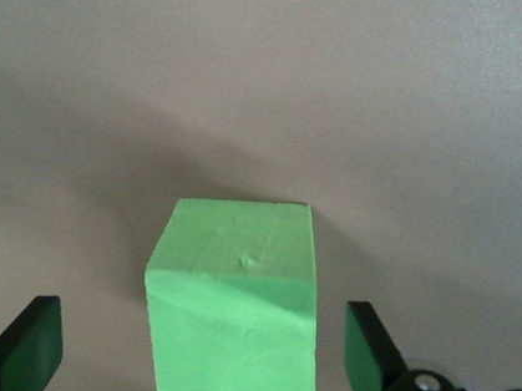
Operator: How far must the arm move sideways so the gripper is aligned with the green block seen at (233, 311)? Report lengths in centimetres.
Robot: Right by 1.0 cm
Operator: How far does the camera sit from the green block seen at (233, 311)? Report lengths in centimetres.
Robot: Approx. 16.7 cm
